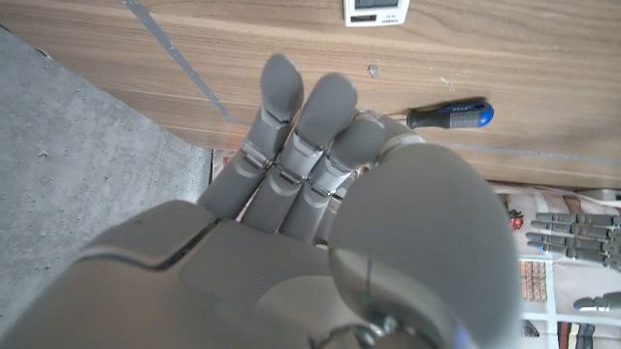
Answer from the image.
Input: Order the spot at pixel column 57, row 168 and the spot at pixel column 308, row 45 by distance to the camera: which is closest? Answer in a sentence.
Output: Comparing the spot at pixel column 57, row 168 with the spot at pixel column 308, row 45, the nearer to the camera is the spot at pixel column 308, row 45.
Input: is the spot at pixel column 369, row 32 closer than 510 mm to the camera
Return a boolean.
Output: true
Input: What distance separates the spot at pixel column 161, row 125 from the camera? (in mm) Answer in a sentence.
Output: In this image, the depth of the spot at pixel column 161, row 125 is roughly 554 mm.
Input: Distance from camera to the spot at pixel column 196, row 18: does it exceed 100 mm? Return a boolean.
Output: true
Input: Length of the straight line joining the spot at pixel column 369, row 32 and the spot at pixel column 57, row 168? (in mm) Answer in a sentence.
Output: distance from the spot at pixel column 369, row 32 to the spot at pixel column 57, row 168 is roughly 509 mm
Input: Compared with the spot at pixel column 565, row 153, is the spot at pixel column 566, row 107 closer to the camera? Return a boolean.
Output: true
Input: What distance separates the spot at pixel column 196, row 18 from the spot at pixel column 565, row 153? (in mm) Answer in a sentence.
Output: Measured point to point, the spot at pixel column 196, row 18 and the spot at pixel column 565, row 153 are 660 mm apart.
